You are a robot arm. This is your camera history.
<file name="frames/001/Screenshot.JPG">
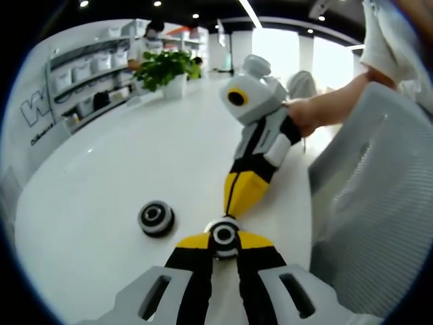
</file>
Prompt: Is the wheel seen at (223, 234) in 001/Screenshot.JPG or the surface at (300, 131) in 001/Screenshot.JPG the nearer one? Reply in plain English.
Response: That's the wheel seen at (223, 234) in 001/Screenshot.JPG.

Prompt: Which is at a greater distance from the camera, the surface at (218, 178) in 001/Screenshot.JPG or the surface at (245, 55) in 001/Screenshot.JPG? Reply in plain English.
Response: It's the surface at (245, 55) in 001/Screenshot.JPG.

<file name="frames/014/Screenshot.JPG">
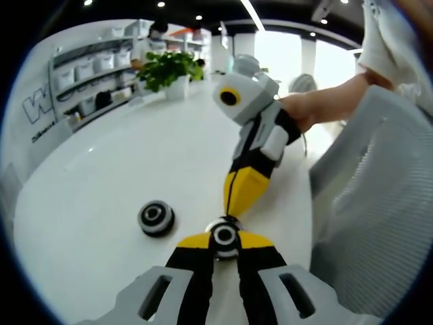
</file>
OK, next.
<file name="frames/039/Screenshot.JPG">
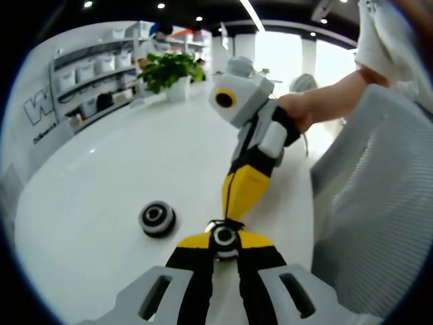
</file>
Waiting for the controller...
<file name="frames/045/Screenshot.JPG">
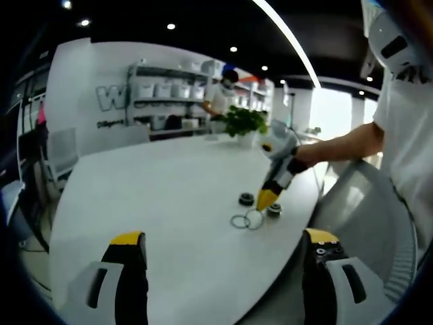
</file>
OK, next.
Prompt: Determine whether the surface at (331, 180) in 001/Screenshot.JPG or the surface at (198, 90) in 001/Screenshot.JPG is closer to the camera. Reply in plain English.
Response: the surface at (331, 180) in 001/Screenshot.JPG

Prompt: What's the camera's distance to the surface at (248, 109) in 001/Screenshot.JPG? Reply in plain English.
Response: Roughly 168 millimetres.

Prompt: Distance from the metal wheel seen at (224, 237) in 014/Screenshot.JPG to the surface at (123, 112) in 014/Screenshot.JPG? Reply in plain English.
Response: Looks like 893 millimetres.

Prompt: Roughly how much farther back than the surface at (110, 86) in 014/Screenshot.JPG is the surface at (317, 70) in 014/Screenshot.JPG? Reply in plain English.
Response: Roughly 1392 millimetres farther from the camera.

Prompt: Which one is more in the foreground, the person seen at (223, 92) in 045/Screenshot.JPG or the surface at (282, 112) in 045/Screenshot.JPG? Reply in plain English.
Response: Pretty sure it's the person seen at (223, 92) in 045/Screenshot.JPG.

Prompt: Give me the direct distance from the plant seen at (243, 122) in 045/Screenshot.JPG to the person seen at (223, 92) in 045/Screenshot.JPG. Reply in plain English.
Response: Roughly 1055 millimetres in a straight line.

